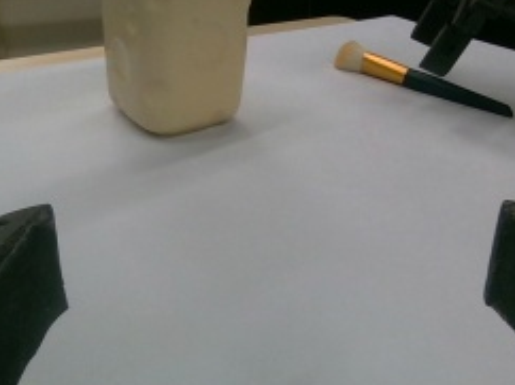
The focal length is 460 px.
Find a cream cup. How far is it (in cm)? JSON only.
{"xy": [175, 37], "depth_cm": 27.9}
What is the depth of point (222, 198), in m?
0.265
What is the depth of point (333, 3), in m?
1.466
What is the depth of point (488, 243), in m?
0.247
